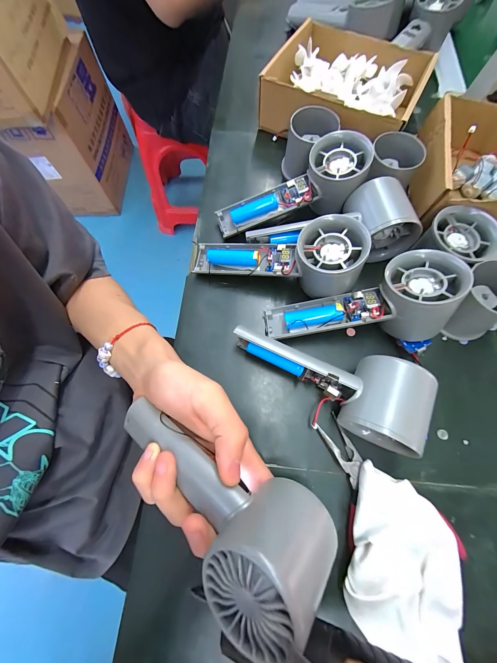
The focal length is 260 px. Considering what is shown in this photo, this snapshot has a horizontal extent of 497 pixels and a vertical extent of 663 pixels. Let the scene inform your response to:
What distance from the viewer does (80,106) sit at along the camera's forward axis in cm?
94.4

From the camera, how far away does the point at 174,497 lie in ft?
0.53

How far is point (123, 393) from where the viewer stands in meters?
0.34

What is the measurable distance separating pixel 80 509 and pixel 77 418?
102mm

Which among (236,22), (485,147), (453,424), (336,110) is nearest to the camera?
(453,424)

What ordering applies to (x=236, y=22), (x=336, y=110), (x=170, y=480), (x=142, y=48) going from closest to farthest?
(x=170, y=480) < (x=336, y=110) < (x=142, y=48) < (x=236, y=22)

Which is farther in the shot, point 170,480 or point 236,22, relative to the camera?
point 236,22

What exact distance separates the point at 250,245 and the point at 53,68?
1136 mm

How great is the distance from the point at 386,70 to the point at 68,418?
1.840 feet

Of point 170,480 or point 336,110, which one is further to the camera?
point 336,110

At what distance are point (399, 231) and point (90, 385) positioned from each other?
38.5 cm

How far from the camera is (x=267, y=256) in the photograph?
242 mm

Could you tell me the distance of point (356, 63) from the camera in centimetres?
31.5

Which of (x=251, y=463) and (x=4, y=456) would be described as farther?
(x=4, y=456)

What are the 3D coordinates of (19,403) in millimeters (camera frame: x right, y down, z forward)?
(-239, 75, 270)

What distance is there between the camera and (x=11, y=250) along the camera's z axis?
0.695ft

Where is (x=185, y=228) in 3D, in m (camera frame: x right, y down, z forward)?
(-0.274, -0.449, 1.124)

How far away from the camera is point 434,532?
17.7 centimetres

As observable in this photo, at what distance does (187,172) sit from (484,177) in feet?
4.24

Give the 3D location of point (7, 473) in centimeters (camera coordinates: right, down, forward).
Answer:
(-21.9, 12.9, 23.5)

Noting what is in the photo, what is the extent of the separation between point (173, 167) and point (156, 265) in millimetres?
506

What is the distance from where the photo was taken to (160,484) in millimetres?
160

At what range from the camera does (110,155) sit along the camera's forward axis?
3.581ft
